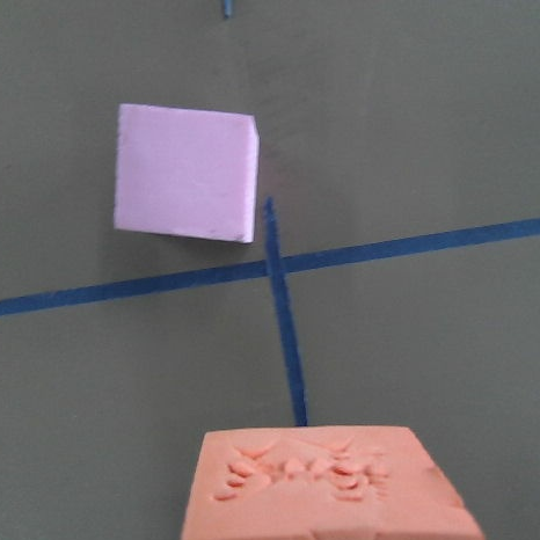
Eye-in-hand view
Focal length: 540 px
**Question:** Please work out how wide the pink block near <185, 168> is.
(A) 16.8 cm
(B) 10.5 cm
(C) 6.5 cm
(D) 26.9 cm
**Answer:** (C) 6.5 cm

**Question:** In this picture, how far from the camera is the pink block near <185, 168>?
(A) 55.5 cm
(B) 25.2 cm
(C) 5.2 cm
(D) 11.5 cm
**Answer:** (B) 25.2 cm

